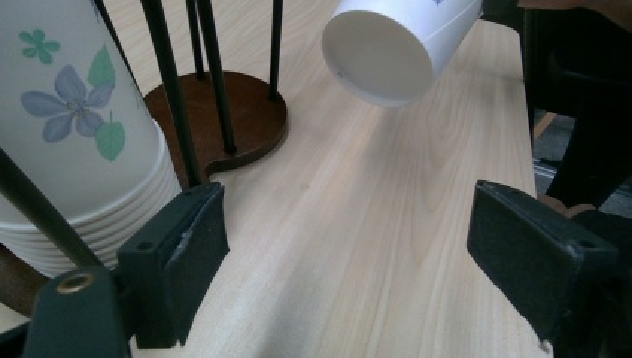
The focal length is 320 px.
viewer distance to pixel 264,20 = 37.7 centimeters
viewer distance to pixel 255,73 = 29.7 centimeters
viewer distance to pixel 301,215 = 19.7 centimeters
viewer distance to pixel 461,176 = 23.3 centimeters
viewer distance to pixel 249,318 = 15.4 centimeters
